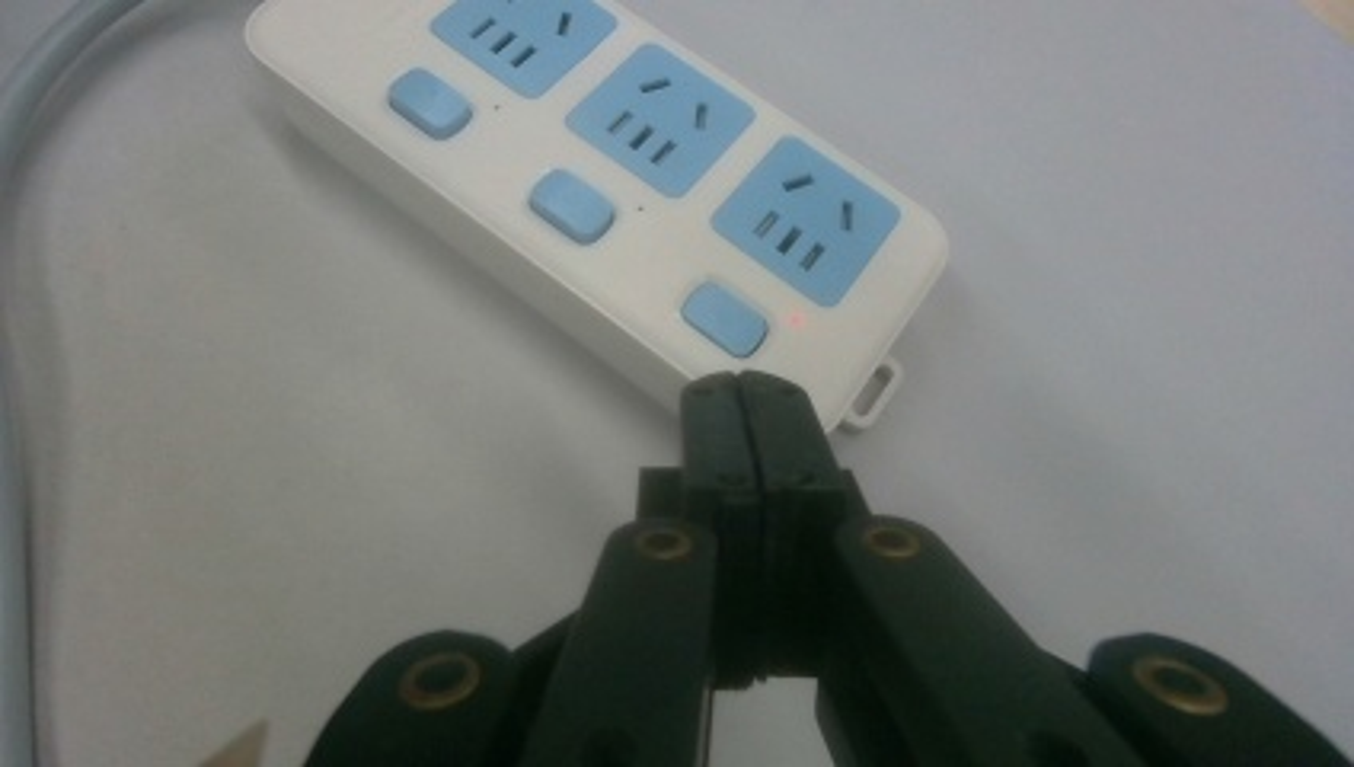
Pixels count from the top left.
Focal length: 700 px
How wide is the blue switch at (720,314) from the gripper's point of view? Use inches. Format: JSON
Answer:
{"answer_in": 0.5}
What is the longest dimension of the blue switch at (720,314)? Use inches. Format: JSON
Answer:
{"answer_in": 0.7}
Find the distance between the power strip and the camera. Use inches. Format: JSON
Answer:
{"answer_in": 6.1}
